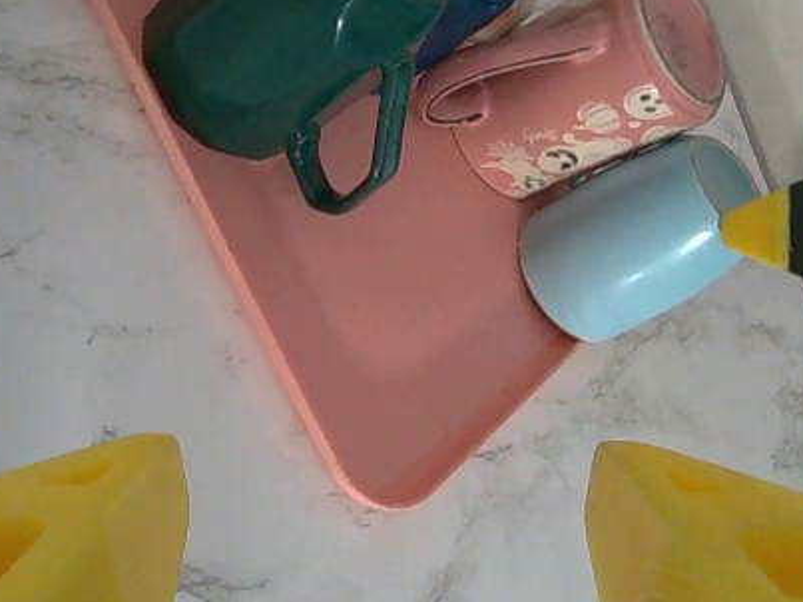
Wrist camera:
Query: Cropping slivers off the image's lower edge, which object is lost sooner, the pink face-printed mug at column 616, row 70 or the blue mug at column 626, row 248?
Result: the blue mug
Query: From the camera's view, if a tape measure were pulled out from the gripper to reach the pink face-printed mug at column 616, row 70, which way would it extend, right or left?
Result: right
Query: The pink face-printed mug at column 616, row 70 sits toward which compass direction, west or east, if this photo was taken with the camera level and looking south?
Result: west
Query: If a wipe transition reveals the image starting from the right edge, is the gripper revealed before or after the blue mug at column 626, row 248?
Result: after
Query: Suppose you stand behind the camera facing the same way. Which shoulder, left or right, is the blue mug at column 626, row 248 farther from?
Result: left
